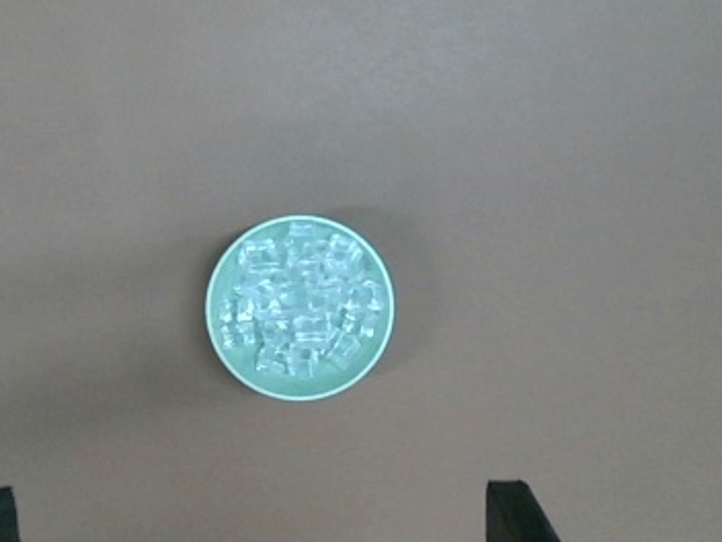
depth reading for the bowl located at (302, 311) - 58.4 cm
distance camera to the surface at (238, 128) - 59.2 cm
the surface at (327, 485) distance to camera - 64.8 cm
